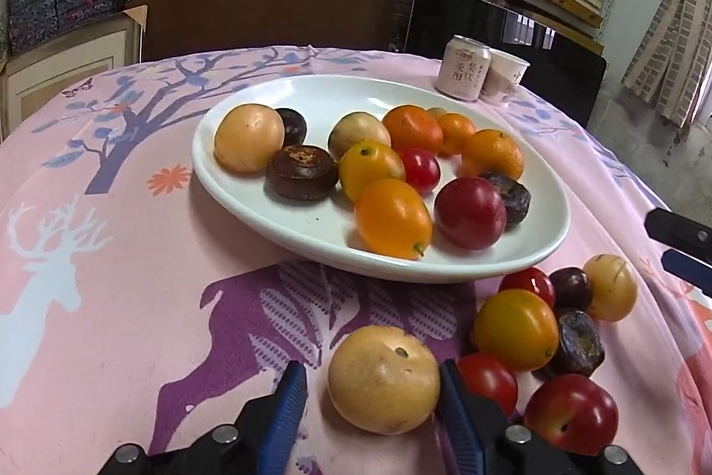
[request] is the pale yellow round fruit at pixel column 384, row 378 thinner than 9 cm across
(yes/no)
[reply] yes
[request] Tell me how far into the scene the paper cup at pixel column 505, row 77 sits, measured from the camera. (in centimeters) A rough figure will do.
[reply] 40 cm.
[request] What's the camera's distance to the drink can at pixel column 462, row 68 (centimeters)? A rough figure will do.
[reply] 38 cm or so.
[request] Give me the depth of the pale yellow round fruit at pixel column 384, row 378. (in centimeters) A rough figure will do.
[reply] 10 cm or so.
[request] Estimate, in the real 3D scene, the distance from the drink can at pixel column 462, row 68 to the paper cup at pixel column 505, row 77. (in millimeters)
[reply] Roughly 77 mm.
